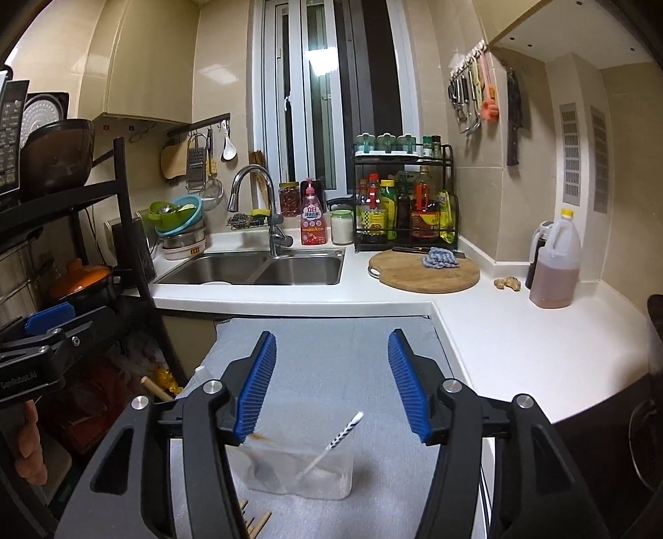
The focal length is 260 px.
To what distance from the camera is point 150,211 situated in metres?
0.916

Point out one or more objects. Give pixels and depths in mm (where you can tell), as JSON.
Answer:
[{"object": "clear tub", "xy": [299, 479]}, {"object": "table", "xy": [331, 356], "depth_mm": 499}]

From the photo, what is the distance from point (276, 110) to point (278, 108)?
0.015 metres

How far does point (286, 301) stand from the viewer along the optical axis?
63.8 cm

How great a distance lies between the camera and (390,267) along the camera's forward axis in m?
0.765

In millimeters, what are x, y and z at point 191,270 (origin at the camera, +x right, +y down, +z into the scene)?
(-617, 4, 1030)

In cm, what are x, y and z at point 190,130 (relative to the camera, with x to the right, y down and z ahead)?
(-70.6, -70.0, 102.9)

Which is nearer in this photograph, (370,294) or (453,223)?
(370,294)

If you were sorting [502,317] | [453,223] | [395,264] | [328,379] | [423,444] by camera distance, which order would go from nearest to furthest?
[423,444], [328,379], [502,317], [395,264], [453,223]

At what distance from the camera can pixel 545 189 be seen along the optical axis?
536 millimetres

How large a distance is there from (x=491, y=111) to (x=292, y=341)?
778 mm

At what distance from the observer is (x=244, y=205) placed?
1136mm

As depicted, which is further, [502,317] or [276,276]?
[276,276]

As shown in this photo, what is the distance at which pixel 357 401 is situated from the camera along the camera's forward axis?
0.386 meters

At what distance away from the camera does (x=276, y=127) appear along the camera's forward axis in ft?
3.694

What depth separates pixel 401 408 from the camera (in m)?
0.361

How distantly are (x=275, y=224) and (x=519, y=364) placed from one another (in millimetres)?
925

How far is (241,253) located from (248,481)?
0.960 meters
